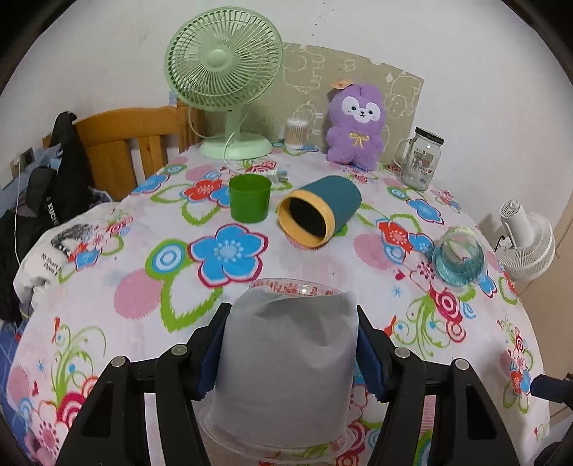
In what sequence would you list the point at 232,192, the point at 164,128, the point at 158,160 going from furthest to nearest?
the point at 158,160 > the point at 164,128 > the point at 232,192

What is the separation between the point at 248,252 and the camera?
0.767 ft

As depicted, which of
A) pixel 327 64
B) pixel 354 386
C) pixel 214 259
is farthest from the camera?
pixel 327 64

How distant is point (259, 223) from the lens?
0.27 meters

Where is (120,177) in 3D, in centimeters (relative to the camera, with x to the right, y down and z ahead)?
(-62.1, -26.8, 60.9)

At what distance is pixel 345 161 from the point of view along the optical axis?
463 millimetres

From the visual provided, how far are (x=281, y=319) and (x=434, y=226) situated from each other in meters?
0.37

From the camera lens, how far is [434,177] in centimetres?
54.6

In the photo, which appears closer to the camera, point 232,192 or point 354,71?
point 232,192

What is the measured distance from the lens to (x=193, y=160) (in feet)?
1.34

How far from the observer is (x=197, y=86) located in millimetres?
283

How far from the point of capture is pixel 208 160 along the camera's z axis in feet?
1.35

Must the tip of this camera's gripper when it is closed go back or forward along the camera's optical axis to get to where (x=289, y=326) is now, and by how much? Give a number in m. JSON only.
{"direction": "back", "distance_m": 0.046}

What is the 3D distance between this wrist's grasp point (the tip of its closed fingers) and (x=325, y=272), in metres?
0.10

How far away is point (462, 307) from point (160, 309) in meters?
0.33

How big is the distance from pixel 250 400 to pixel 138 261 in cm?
20.2

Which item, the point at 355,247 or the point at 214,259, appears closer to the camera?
the point at 214,259

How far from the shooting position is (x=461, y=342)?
0.17 meters

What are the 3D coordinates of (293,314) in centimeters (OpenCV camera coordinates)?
(0.2, 2.5, 8.6)

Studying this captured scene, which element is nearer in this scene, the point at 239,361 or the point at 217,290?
the point at 239,361

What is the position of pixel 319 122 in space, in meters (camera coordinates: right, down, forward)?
(0.080, -0.334, 0.503)

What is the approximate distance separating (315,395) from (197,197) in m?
0.30

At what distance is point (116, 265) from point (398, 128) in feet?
2.18

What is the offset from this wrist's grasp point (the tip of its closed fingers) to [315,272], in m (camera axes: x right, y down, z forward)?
(0.028, -0.012, 0.092)

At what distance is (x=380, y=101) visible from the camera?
0.41 metres

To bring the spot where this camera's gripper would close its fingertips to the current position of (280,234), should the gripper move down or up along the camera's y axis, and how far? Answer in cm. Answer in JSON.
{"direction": "up", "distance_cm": 5.3}

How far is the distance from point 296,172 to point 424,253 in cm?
26.9
